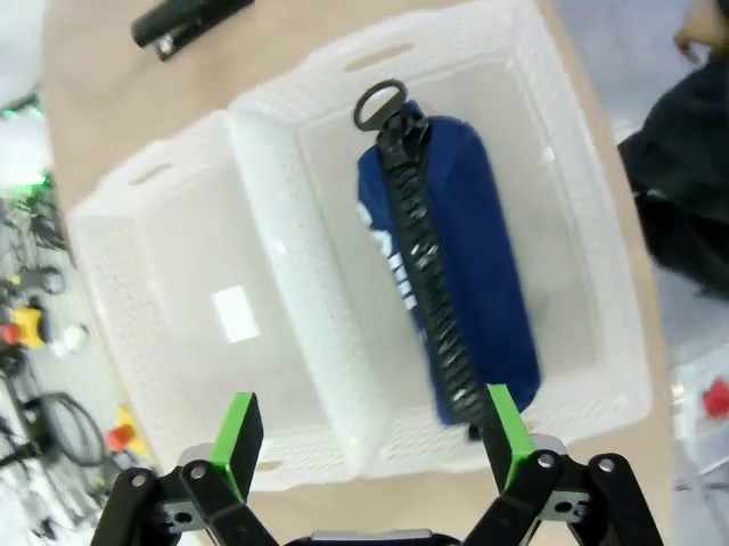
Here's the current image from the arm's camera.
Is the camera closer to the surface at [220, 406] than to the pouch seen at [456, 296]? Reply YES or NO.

NO

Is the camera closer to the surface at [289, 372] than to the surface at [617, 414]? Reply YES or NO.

NO

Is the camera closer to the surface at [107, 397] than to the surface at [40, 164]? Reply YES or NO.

NO

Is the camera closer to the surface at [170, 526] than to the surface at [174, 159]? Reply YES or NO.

YES

